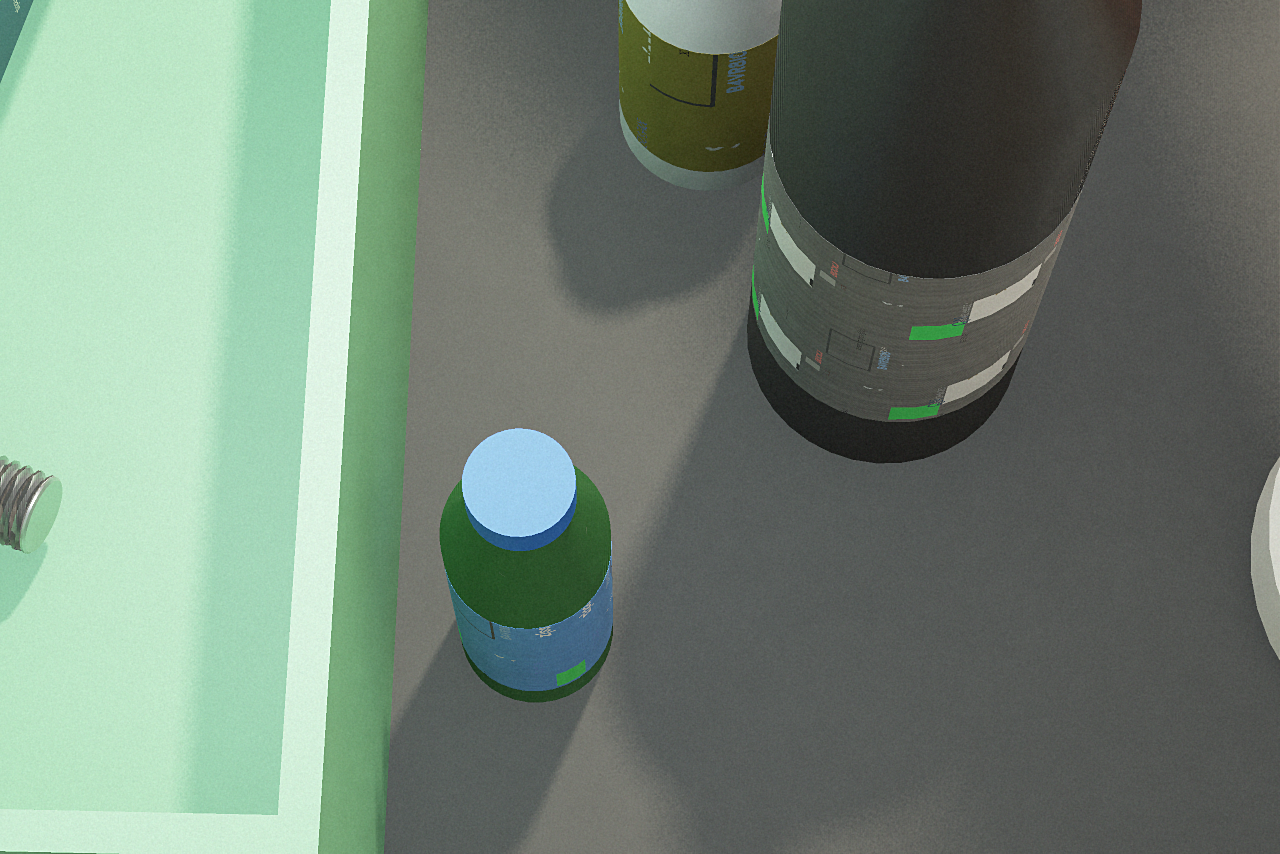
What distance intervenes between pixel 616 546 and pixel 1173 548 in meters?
0.176

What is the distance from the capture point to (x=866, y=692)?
861 mm

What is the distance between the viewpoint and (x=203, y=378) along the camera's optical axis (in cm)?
89.2

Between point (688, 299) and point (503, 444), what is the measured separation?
0.607 feet

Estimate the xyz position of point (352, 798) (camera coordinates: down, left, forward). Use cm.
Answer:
(10.1, 7.8, 75.0)

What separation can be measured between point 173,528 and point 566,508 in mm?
196

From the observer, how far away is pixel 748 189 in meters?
0.917

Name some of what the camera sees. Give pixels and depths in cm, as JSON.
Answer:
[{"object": "bottle", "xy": [529, 567], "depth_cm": 74.7}]

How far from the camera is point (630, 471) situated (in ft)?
2.903

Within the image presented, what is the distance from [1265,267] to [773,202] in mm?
219

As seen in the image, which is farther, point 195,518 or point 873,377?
point 195,518

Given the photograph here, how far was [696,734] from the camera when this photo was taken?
2.811 ft

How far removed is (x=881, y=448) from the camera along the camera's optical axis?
2.861 ft

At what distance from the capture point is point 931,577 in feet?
2.866

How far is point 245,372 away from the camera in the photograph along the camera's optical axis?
2.928 ft

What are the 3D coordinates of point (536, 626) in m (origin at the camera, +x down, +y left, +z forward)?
(0.056, 0.029, 0.776)

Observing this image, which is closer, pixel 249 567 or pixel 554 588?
pixel 554 588

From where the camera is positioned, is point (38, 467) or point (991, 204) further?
point (38, 467)
